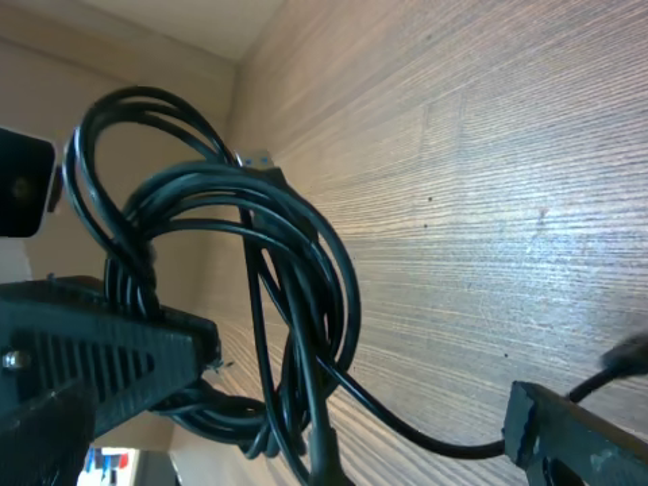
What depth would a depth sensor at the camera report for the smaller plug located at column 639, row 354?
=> Around 18.0 cm
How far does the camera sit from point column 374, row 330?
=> Around 33.3 cm
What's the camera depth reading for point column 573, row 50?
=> Around 22.9 cm
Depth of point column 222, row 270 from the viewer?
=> Around 71.9 cm
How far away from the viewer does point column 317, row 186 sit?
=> Around 46.2 cm
